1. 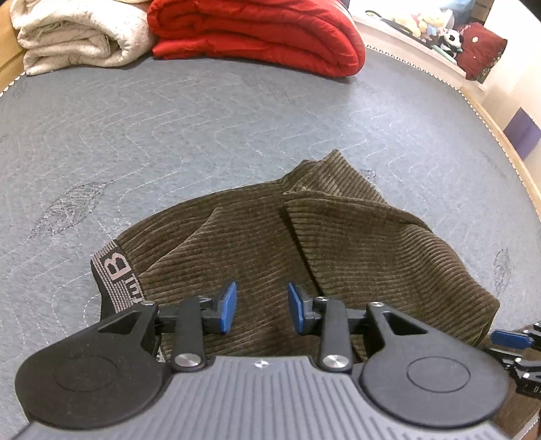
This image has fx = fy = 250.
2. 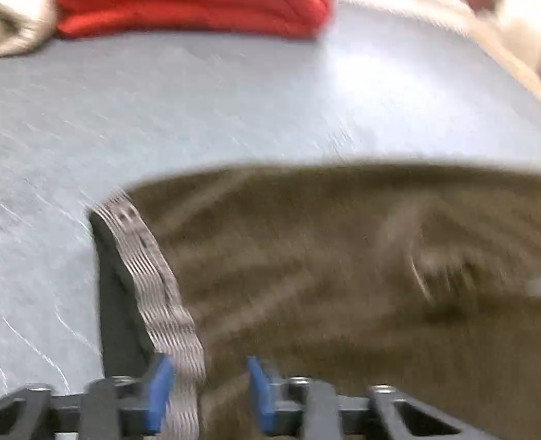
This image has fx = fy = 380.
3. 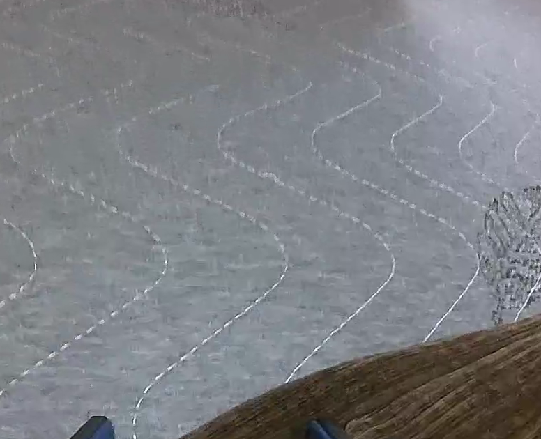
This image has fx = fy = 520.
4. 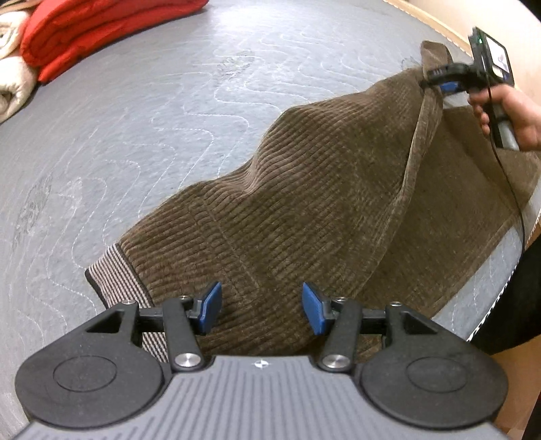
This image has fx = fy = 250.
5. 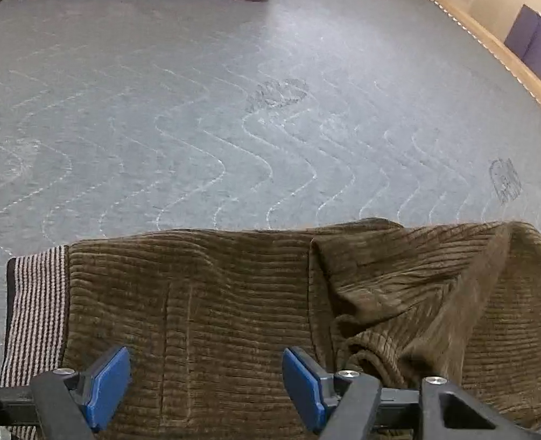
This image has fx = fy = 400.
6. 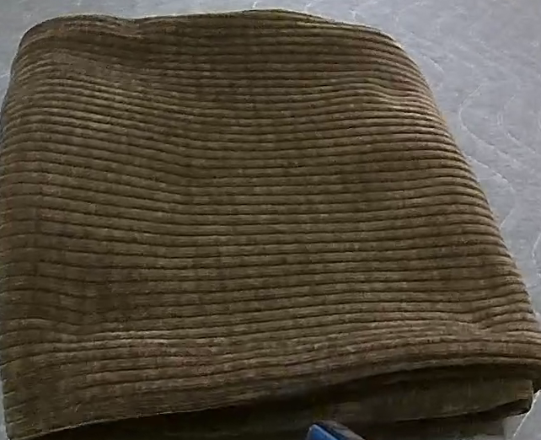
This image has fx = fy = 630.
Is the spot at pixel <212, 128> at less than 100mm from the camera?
Nope.

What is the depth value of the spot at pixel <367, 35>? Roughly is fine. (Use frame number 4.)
461mm.

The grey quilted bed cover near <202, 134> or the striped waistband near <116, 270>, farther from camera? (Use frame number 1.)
The grey quilted bed cover.

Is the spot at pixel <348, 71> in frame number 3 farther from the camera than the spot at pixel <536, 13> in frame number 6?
Nope.

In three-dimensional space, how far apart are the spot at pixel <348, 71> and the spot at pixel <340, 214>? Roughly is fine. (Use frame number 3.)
151mm.

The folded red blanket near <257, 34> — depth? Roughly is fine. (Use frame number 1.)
495mm.

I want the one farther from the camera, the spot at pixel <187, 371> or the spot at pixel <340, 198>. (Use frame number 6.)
The spot at pixel <340, 198>.

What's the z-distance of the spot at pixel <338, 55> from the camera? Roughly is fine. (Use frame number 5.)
699mm.

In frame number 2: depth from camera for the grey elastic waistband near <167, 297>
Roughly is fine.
279mm.

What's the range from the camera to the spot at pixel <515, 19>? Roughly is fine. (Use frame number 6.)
739mm.

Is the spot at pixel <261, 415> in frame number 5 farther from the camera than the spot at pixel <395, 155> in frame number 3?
Nope.

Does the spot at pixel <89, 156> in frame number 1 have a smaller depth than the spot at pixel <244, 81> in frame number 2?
Yep.

